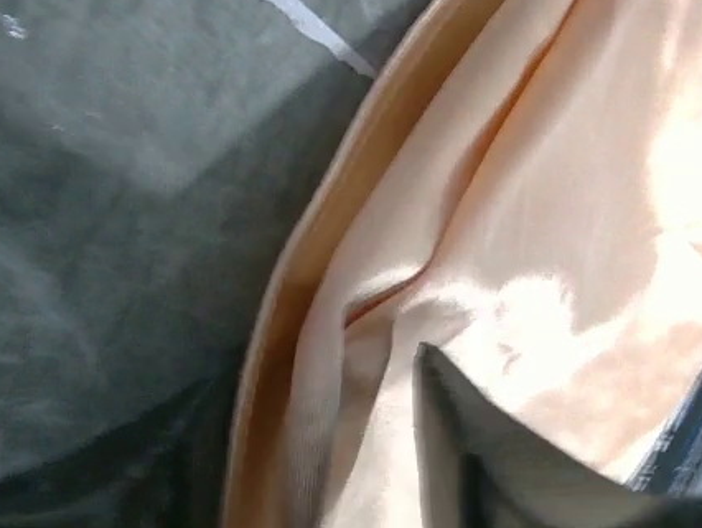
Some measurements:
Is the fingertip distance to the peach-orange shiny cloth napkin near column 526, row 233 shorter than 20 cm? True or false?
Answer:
True.
